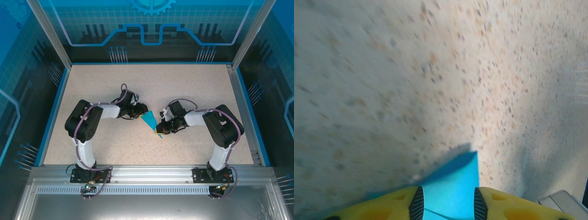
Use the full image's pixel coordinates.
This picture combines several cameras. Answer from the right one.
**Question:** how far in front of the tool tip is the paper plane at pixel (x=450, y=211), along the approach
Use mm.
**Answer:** 14mm

